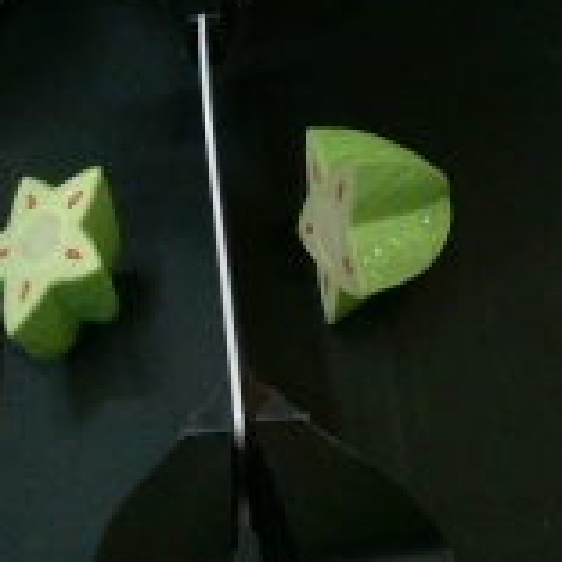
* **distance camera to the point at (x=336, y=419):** 183 millimetres
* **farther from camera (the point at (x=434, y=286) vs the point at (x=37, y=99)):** the point at (x=37, y=99)
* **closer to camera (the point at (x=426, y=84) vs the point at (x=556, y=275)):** the point at (x=556, y=275)
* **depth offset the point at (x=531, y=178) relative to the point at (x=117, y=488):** 44 millimetres
